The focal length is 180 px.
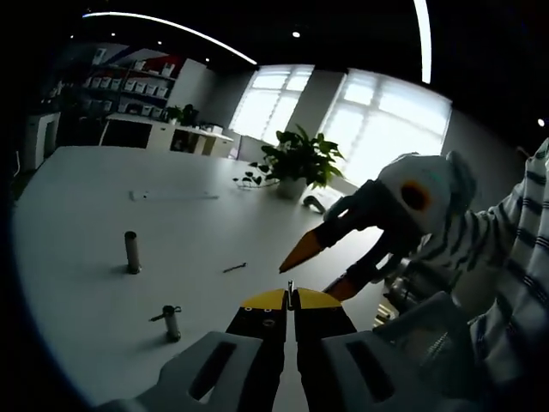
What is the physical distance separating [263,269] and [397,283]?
1.200 metres

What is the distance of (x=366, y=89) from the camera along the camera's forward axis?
217.0cm

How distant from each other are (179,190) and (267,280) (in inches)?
15.85

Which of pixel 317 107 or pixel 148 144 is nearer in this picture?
pixel 148 144

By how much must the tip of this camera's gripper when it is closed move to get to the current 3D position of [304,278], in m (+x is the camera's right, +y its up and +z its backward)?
(0.035, -0.091, -0.257)

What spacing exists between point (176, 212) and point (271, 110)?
3507mm

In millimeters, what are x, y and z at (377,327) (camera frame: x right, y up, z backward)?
(186, -243, -283)

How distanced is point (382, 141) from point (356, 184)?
0.735 metres

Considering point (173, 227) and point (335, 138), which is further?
point (335, 138)

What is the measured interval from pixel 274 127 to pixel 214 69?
335.8 cm

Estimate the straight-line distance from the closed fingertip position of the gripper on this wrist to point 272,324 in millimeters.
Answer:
46

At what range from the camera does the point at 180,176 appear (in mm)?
598

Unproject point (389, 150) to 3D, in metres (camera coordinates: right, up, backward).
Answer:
(1.397, 0.808, -2.113)

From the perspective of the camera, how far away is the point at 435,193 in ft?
0.341

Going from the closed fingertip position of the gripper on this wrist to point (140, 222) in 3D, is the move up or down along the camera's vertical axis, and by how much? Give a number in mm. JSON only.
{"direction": "up", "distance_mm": 31}

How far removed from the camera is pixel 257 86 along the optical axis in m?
3.459

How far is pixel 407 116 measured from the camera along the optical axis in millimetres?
1898

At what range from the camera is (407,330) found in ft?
0.707

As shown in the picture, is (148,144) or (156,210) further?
(148,144)

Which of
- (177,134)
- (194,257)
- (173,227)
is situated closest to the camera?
(194,257)

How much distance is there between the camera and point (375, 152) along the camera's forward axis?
7.305 feet

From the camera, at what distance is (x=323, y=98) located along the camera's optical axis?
2496mm

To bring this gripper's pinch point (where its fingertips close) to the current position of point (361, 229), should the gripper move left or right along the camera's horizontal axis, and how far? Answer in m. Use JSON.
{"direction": "right", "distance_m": 0.072}

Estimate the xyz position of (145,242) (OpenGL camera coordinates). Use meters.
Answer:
(-0.263, -0.061, -0.257)

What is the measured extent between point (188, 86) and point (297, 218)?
5.435 meters

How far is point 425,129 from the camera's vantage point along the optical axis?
1774 millimetres

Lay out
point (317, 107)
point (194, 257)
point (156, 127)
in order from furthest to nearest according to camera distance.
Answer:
point (317, 107) > point (156, 127) > point (194, 257)
